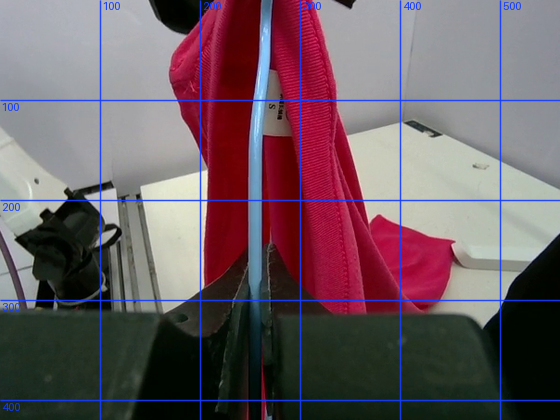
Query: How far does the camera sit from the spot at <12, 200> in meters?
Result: 0.392 m
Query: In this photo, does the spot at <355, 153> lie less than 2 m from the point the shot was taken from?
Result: yes
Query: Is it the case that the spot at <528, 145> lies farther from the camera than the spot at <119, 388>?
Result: yes
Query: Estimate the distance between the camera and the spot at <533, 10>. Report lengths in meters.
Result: 0.622 m
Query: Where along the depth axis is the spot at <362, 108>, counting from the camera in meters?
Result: 0.914 m
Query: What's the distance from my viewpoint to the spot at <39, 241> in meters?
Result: 0.412 m
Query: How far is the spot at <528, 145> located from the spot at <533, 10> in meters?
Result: 0.233 m
